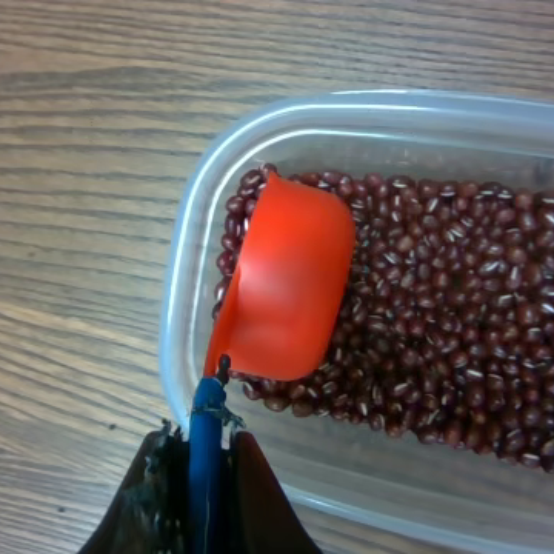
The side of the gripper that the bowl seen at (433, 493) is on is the right.
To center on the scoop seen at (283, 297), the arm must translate right.
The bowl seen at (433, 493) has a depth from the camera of eight inches.
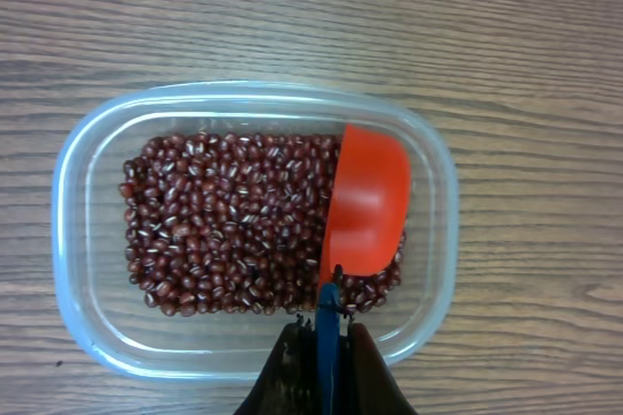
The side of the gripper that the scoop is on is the right.
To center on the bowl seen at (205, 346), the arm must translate left.
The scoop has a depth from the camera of six inches.
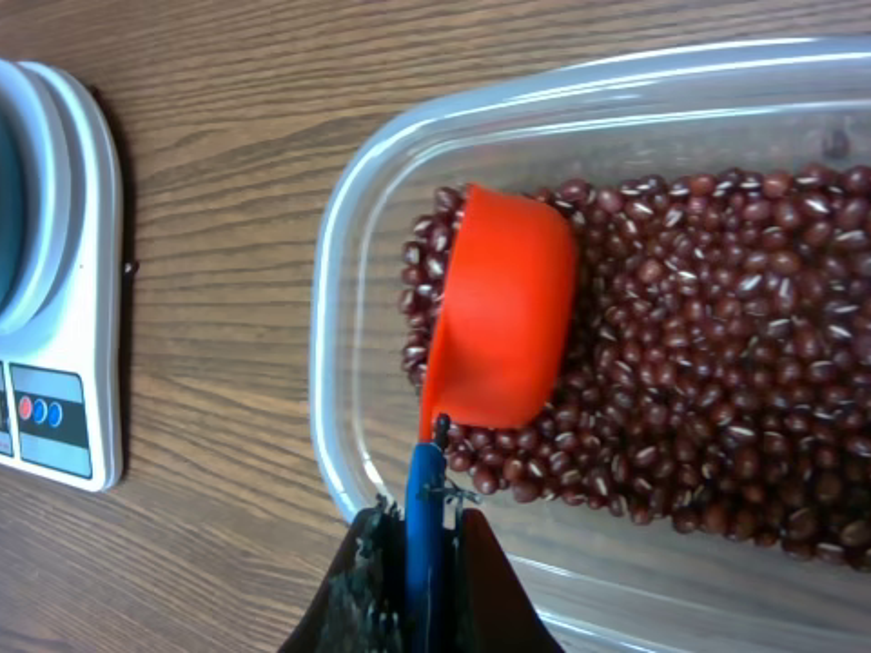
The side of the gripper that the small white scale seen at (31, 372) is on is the left.
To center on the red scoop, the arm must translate right.
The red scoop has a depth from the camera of five inches.
